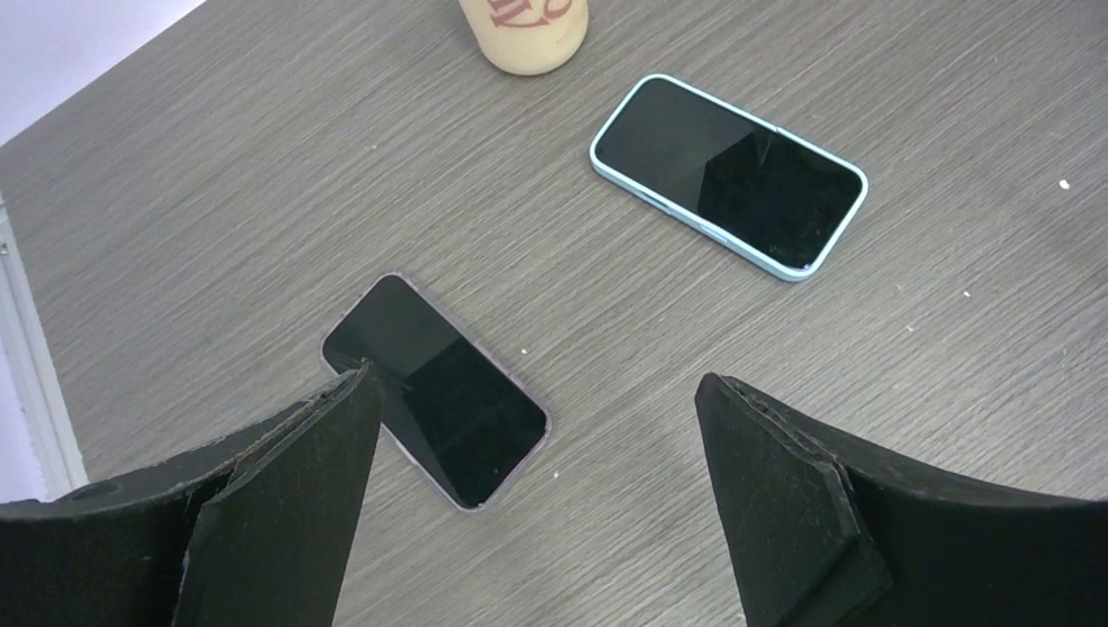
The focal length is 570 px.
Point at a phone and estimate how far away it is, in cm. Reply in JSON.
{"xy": [721, 169], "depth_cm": 32.9}
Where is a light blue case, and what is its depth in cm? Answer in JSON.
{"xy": [787, 273], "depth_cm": 30.5}
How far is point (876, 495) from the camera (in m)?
0.072
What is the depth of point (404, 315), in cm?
34.8
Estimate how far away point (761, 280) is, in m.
0.319
